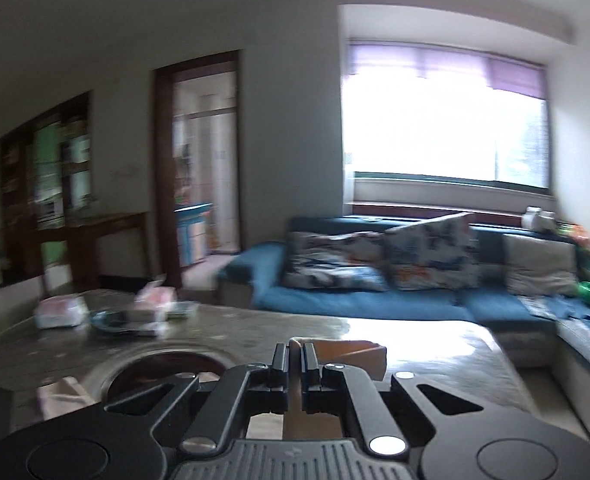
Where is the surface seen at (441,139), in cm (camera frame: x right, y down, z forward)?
(134.9, -96.5, 266.2)

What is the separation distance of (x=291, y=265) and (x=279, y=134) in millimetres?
984

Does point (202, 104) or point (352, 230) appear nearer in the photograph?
point (352, 230)

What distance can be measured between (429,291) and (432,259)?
23.9 centimetres

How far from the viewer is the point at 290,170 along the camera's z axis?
2311mm

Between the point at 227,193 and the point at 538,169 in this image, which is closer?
the point at 538,169

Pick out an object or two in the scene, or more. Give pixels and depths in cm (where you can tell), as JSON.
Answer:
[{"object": "blue sofa", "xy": [379, 294], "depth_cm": 172.5}, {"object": "sleeve", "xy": [348, 347]}]

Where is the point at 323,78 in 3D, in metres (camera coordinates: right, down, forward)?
(0.205, -1.176, 2.122)

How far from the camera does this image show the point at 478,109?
8.212 ft

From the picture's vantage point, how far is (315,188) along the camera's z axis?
90.36 inches

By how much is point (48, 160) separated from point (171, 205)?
2543 millimetres

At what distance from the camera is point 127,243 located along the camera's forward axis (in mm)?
2664

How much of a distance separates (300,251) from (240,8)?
2.05 meters

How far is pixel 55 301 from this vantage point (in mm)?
638

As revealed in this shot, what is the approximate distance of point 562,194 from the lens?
2.21 meters

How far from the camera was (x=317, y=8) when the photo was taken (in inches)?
78.94

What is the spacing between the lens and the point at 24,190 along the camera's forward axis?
3145mm
